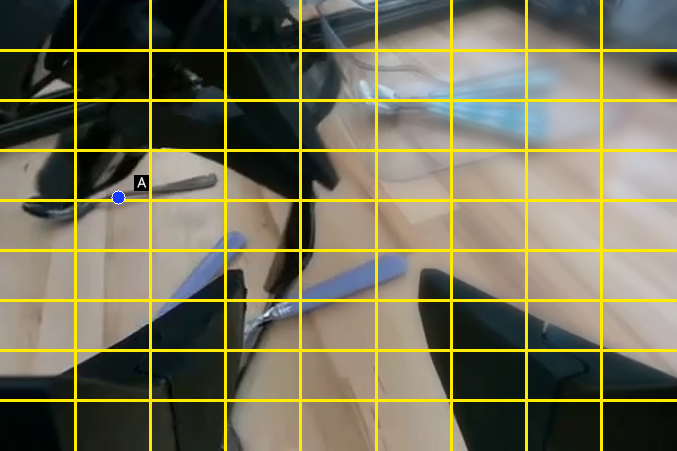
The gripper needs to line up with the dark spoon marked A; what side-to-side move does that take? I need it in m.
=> 0.178 metres left
